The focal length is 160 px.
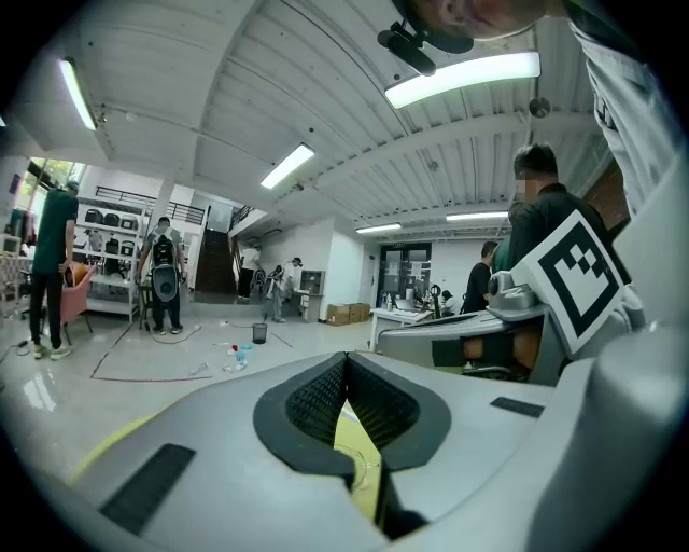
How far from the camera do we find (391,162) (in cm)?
219.8

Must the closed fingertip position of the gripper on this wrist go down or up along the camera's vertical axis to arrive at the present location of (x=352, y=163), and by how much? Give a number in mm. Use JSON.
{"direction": "up", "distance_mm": 1770}

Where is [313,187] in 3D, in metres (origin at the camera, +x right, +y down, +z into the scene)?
(-0.558, -1.642, 2.821)

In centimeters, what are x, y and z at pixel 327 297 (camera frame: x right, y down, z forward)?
(-41.7, 60.4, 426.8)

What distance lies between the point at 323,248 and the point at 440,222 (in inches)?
130.20

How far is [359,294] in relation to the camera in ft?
17.016

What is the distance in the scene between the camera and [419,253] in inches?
200.02

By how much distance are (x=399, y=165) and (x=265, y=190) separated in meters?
2.906

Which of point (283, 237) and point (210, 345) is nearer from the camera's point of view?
point (210, 345)

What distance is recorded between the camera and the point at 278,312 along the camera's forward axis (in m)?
3.715

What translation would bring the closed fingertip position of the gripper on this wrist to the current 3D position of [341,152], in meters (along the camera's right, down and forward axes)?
(-0.034, -1.894, 2.014)

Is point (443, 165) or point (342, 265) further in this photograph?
point (342, 265)

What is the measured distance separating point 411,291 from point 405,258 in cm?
256.3

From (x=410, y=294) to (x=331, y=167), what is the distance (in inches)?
109.43

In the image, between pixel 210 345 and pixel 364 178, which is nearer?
pixel 210 345

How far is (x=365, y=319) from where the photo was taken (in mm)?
5027

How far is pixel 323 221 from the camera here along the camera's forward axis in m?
4.571

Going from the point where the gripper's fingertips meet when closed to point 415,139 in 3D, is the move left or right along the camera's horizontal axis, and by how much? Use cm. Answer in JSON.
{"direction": "right", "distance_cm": 87.6}

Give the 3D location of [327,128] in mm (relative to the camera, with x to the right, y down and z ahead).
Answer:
(-203, -1883, 1685)

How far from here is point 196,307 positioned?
9.093 ft

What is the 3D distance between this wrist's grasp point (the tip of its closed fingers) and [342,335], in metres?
3.504

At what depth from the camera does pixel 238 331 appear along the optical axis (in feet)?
8.554

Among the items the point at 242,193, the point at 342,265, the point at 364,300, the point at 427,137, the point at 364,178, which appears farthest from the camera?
the point at 364,300

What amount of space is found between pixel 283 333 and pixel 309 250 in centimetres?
257.7

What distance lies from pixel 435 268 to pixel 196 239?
9.425 m

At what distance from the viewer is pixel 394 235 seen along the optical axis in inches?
209.90

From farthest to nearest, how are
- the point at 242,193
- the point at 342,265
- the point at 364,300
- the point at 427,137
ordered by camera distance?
the point at 364,300
the point at 342,265
the point at 242,193
the point at 427,137
